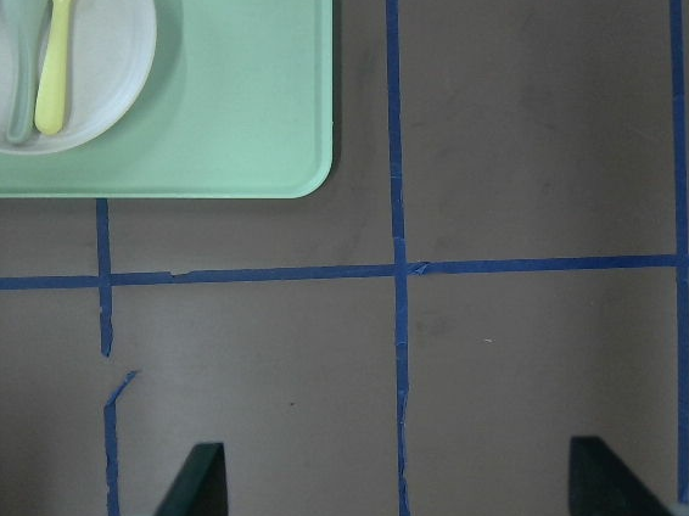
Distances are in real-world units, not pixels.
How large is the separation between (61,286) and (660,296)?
505mm

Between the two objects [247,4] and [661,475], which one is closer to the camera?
[247,4]

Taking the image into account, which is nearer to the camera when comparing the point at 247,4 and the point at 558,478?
the point at 247,4

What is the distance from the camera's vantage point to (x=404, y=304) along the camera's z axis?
478 millimetres

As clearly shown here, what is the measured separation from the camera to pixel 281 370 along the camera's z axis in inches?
18.91

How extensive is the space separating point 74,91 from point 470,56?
325 millimetres

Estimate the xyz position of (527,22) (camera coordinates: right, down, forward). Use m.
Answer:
(0.151, -0.195, 0.462)

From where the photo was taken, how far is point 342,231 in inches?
18.61

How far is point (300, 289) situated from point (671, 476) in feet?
1.19

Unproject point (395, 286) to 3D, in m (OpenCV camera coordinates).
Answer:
(0.043, 0.024, 0.476)

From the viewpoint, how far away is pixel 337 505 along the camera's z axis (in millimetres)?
489

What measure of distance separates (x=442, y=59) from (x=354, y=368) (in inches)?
10.57

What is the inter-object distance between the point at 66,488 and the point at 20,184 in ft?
0.85

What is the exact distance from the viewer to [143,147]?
1.526ft

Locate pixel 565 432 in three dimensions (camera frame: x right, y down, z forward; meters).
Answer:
(0.191, 0.151, 0.487)

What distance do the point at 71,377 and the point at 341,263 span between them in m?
0.25

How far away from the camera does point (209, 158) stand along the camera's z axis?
1.529 feet

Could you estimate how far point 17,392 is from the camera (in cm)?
47.8

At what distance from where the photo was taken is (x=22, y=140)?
46.4 centimetres

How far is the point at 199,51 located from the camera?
46.0 centimetres
